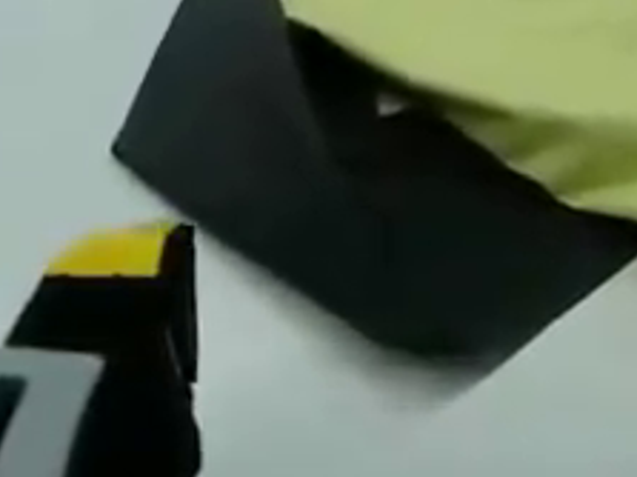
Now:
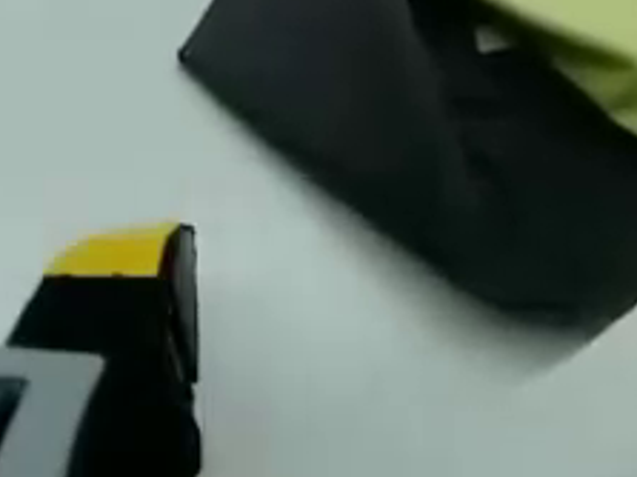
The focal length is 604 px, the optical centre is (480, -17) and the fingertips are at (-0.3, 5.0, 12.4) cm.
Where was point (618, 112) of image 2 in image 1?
[512, 159]
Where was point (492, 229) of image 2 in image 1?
[386, 278]
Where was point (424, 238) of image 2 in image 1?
[328, 291]
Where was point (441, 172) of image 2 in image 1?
[337, 229]
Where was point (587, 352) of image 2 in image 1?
[485, 386]
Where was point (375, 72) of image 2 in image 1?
[278, 147]
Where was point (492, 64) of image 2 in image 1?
[390, 125]
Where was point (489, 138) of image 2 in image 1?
[384, 193]
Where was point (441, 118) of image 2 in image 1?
[335, 180]
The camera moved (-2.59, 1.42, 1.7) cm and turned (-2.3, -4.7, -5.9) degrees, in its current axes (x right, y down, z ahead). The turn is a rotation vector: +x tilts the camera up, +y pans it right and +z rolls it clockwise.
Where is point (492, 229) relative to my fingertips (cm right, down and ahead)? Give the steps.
Same point in image 1: (386, 278)
Lens distortion: too large to triangulate
Depth by eye ~ 15.7 cm
Right of the camera ~ 0.3 cm
Down from the camera ~ 6.8 cm
Offset = (right, down, depth) - fingertips = (0.3, 6.8, 15.7) - (-0.3, 5.0, 12.4) = (0.6, 1.8, 3.3) cm
Would the fingertips close on that exact spot? no
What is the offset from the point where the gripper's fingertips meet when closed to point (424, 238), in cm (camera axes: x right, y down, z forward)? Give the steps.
Same point in image 1: (328, 291)
Lens distortion: too large to triangulate
Depth by eye ~ 15.0 cm
Right of the camera ~ -1.5 cm
Down from the camera ~ 6.8 cm
Offset = (right, down, depth) - fingertips = (-1.5, 6.8, 15.0) - (-0.3, 5.0, 12.4) = (-1.2, 1.8, 2.6) cm
Would the fingertips close on that exact spot? no
